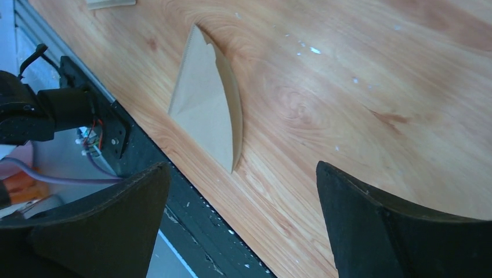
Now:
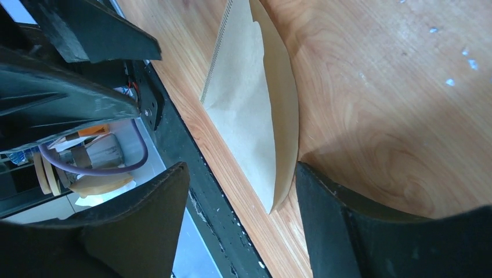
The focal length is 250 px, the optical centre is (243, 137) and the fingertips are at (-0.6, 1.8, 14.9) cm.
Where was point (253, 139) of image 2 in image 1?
[214, 120]
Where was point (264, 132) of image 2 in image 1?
[222, 108]
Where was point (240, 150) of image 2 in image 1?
[205, 135]
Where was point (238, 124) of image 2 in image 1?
[202, 113]
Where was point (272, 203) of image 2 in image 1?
[232, 166]
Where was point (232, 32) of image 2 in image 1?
[192, 56]
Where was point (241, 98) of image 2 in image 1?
[202, 94]
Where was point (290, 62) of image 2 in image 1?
[230, 65]
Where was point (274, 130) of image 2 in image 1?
[228, 105]
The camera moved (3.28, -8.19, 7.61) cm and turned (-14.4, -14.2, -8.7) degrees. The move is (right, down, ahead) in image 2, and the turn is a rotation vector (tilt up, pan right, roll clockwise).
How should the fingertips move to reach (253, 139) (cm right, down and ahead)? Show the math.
Same point in image 1: (214, 120)
Lens distortion: small
Without the rotation = (214, 120) rotated by (14.4, 14.2, 8.7) degrees = (285, 54)
Parallax in y = 54 - 139 = -85 px
Pixels from centre = 54 - 137 = -83 px
Depth = (focal length × move down - pixels from centre × move ahead) / parallax = (250 × (-8.19) - (-83) × 7.61) / (-85) = (-2047.5 - (-631.63)) / (-85) = -1415.87 / (-85) = 16.7 cm
Right of the camera = (x - centre x) × depth / focal length = (253 - 243) × 16.7 / 250 = 0.7 cm
Down from the camera = (y - centre y) × depth / focal length = (139 - 137) × 16.7 / 250 = 0.1 cm
From the fingertips = (right, down, depth) - fingertips = (0.7, 0.1, 16.7) - (-0.6, 1.8, 14.9) = (1.3, -1.7, 1.8) cm
Between the fingers? no
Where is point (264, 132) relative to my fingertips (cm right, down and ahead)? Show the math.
Same point in image 1: (222, 108)
Lens distortion: small
Without the rotation = (222, 108) rotated by (14.4, 14.2, 8.7) degrees = (295, 42)
Parallax in y = 42 - 132 = -90 px
Pixels from centre = 42 - 137 = -95 px
Depth = (focal length × move down - pixels from centre × move ahead) / parallax = (250 × (-8.19) - (-95) × 7.61) / (-90) = (-2047.5 - (-722.95)) / (-90) = -1324.55 / (-90) = 14.7 cm
Right of the camera = (x - centre x) × depth / focal length = (264 - 243) × 14.7 / 250 = 1.2 cm
Down from the camera = (y - centre y) × depth / focal length = (132 - 137) × 14.7 / 250 = -0.3 cm
From the fingertips = (right, down, depth) - fingertips = (1.2, -0.3, 14.7) - (-0.6, 1.8, 14.9) = (1.8, -2.1, -0.2) cm
Between the fingers? no
